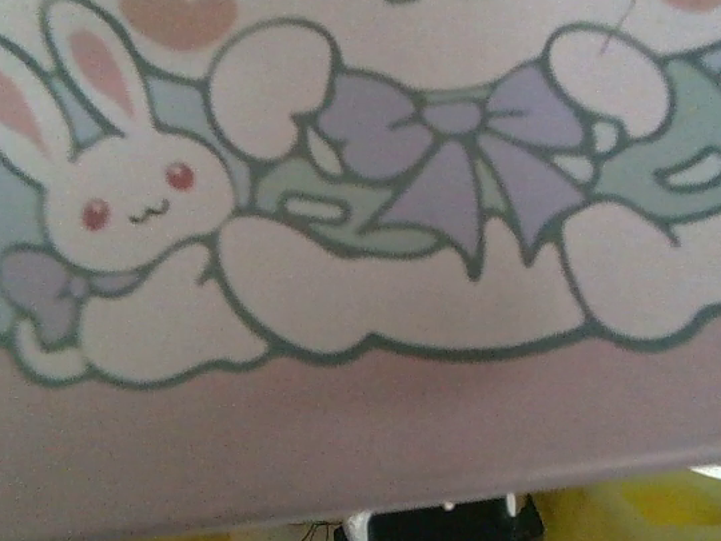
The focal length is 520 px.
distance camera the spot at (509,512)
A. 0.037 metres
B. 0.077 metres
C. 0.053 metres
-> B.
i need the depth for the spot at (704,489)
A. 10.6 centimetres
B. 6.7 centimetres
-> B.
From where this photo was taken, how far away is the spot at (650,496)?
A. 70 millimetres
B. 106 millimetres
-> A.
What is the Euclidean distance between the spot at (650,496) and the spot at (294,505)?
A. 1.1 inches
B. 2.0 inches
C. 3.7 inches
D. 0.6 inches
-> B.
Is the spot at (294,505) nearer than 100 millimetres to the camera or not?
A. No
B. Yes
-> B.
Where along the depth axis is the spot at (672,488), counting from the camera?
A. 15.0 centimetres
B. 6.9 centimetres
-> B.
